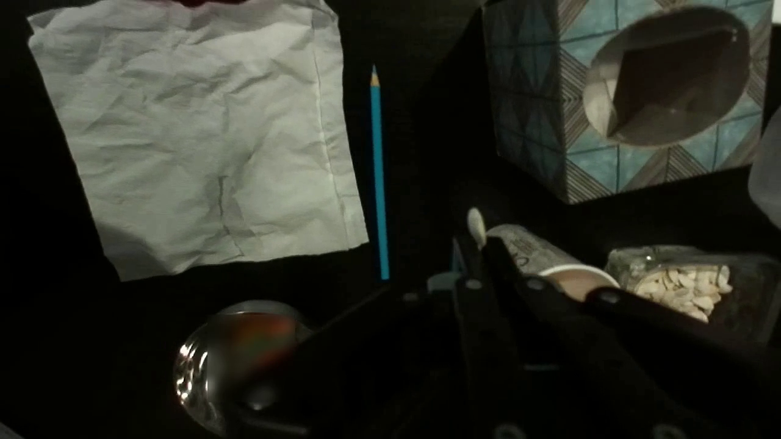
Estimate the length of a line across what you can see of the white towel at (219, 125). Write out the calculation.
True size ≈ 20.1 cm
Edge pixels: (68, 146), (342, 109)
Size in pixels = √((342 - 68)² + (146 - 109)²) = 276 px
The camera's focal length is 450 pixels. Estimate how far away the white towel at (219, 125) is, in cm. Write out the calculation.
Depth = focal length · true size / size in pixels = 450 · 20.1 / 276 = 32.8 cm
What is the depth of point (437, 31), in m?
0.329
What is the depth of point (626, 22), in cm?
21.4
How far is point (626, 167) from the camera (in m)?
0.240
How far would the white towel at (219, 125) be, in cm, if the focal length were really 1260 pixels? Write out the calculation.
Depth = focal length · true size / size in pixels = 1260 · 20.1 / 276 = 91.8 cm
